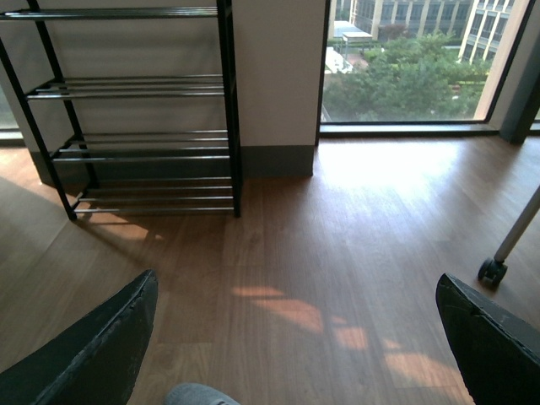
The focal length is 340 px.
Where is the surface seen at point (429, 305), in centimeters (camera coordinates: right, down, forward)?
(34.3, 21.4, 71.9)

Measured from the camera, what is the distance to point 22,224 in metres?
0.967

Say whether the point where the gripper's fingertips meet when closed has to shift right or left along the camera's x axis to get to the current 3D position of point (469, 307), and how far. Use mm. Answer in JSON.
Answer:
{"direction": "right", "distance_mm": 42}

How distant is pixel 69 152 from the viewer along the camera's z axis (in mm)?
1064

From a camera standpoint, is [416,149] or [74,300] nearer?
[74,300]

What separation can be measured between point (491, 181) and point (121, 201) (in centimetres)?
127.6

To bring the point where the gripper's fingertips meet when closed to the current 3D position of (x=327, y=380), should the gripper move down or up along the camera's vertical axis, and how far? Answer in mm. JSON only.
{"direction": "down", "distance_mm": 283}

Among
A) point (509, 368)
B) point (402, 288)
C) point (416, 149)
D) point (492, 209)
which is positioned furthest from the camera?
point (416, 149)

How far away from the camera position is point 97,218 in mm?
993

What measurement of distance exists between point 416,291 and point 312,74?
68.5cm

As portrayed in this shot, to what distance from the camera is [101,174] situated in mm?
1184

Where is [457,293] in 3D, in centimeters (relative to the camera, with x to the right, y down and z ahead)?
(5.0, 2.3, 8.9)

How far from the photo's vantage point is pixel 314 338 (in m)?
0.655

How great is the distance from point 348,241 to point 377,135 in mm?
816

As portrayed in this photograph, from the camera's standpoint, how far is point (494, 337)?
76 mm

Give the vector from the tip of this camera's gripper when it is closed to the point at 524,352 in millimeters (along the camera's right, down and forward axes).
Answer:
(44, 7, -32)

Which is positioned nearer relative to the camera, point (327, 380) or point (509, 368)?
point (509, 368)

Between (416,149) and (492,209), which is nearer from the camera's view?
(492,209)

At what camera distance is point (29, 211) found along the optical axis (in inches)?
40.41

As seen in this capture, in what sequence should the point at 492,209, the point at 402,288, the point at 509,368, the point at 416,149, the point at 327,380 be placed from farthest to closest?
the point at 416,149
the point at 492,209
the point at 402,288
the point at 327,380
the point at 509,368

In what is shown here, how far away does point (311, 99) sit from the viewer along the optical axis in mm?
1070

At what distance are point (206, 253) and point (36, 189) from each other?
718 millimetres

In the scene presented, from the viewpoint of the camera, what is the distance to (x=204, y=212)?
1018 millimetres

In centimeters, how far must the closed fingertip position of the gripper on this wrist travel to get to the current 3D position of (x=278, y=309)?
64.4

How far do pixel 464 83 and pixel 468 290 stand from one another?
5.788 feet

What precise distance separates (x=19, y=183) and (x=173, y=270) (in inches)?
30.75

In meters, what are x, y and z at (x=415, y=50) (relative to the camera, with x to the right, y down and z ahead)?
(0.628, -0.677, 1.441)
